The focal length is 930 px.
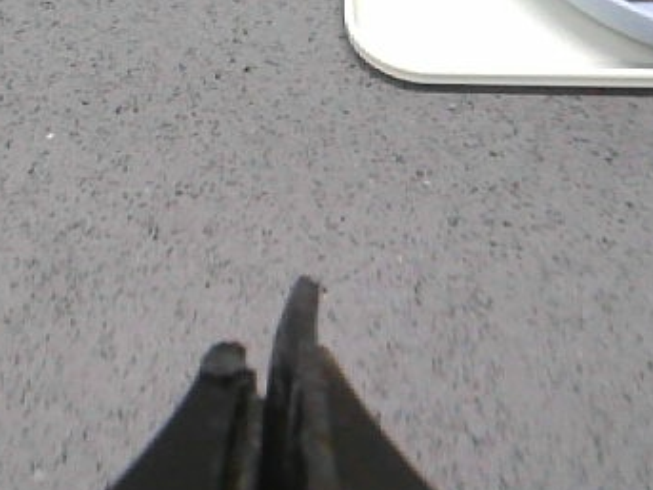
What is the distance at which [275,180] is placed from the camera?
0.355m

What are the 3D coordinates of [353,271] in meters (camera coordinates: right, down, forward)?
(0.009, 0.009, 0.332)

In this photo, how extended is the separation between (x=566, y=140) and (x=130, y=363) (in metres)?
0.191

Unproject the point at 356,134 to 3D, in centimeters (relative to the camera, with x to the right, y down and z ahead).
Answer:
(1.2, -4.4, 37.1)

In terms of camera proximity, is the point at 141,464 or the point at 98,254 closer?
the point at 141,464

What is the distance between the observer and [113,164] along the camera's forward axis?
35.6cm

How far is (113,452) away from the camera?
0.951 feet

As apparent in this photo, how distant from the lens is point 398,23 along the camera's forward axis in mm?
408

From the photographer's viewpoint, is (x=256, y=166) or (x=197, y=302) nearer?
(x=197, y=302)

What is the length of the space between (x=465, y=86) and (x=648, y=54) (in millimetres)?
80

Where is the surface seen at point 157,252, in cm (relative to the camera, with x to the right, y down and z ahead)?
(-6.1, 0.3, 33.3)

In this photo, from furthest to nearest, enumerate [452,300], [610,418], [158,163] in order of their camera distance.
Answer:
[158,163] → [452,300] → [610,418]

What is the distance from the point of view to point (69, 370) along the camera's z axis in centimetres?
30.5

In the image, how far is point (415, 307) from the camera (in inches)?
12.81

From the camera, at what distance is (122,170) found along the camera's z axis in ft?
1.163

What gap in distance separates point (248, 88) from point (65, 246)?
4.05 inches

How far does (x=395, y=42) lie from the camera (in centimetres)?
40.0

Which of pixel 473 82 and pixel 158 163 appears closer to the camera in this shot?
pixel 158 163

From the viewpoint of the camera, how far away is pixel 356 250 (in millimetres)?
338

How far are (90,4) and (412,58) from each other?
0.145m

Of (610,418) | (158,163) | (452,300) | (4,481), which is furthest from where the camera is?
(158,163)

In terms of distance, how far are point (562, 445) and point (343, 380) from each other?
209 mm

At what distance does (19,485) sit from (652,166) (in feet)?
0.844
